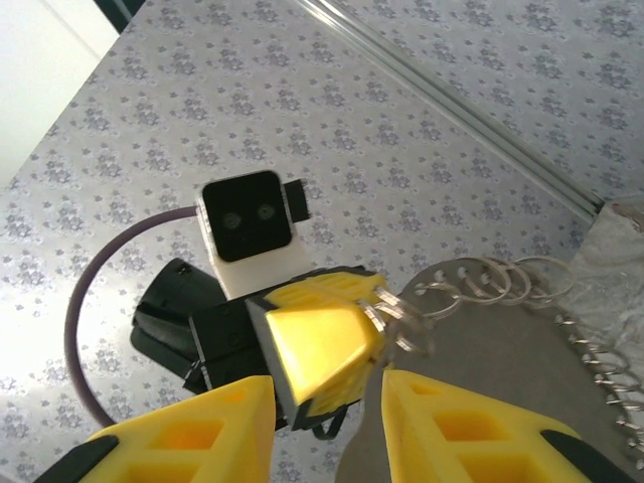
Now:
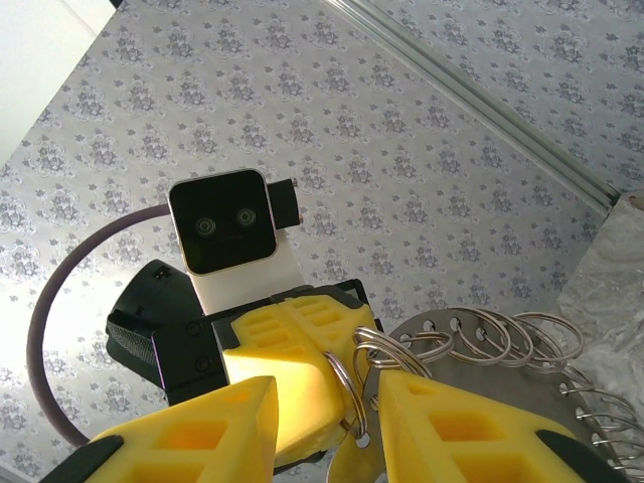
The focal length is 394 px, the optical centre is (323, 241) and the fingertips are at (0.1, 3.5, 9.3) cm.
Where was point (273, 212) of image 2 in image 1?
[289, 207]
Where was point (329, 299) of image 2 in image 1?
[345, 273]
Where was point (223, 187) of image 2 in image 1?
[246, 186]
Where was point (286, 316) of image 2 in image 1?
[311, 287]
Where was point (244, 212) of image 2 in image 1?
[263, 208]
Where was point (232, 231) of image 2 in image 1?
[254, 225]
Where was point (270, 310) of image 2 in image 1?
[295, 285]
